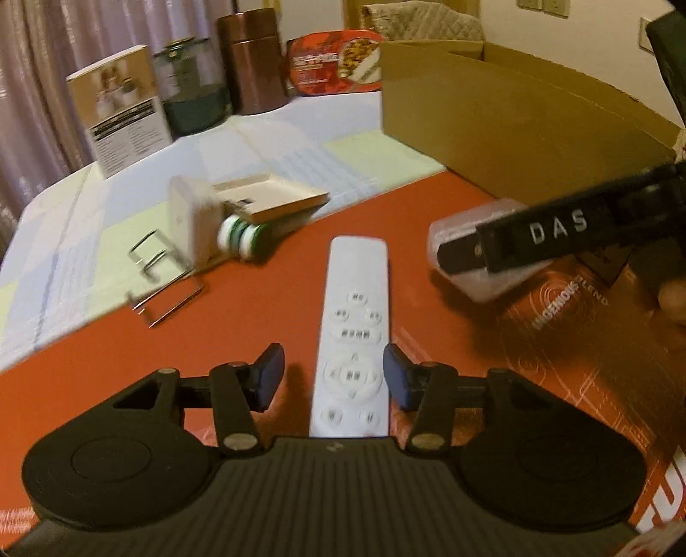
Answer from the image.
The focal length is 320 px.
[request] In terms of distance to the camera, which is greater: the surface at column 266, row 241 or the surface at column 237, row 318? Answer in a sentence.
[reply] The surface at column 266, row 241 is deeper.
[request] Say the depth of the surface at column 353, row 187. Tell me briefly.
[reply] Close to 309 millimetres.
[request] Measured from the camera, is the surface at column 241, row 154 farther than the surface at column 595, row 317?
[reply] Yep.
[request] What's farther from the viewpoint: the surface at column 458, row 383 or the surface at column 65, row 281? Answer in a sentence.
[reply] The more distant is the surface at column 65, row 281.
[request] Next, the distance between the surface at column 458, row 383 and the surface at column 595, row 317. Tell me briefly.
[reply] Close to 178 millimetres.
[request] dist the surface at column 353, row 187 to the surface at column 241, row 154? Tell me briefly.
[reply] Best guess: 175 millimetres.
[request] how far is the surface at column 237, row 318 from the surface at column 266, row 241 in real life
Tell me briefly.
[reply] Estimated: 68 millimetres.
